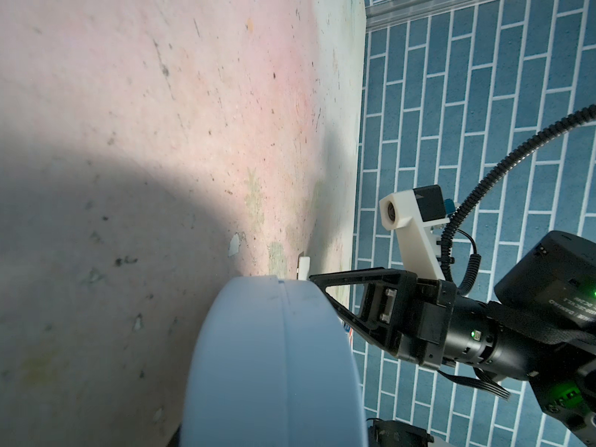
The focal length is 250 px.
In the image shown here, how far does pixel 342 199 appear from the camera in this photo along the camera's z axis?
1.478 feet

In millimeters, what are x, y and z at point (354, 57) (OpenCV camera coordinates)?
(97, -275, 477)

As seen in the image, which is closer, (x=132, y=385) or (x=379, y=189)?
(x=132, y=385)

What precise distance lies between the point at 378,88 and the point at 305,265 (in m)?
0.567

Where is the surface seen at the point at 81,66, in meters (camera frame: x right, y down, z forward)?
(-0.054, -0.037, 0.059)

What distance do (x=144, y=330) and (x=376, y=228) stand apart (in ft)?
2.151

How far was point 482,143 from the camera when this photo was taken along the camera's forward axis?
23.55 inches

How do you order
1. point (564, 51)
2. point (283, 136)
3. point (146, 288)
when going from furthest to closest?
point (564, 51) → point (283, 136) → point (146, 288)

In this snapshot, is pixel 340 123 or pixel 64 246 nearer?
pixel 64 246

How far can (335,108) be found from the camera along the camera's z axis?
1.138 ft

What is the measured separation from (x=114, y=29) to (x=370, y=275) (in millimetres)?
234

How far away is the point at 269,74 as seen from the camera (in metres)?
0.158

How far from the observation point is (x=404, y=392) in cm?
68.2

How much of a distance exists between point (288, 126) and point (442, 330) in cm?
18.4

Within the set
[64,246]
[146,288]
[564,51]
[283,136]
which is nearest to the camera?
[64,246]

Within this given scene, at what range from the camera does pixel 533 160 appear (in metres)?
0.571

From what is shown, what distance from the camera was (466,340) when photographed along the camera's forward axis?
0.700 feet

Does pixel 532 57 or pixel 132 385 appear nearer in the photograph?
pixel 132 385

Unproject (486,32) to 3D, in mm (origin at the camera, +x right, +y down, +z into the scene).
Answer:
(382, -365, 588)

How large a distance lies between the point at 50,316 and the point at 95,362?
0.74 inches

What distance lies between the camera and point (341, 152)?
41.2 centimetres

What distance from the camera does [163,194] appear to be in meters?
0.084

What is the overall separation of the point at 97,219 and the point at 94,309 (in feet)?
0.076
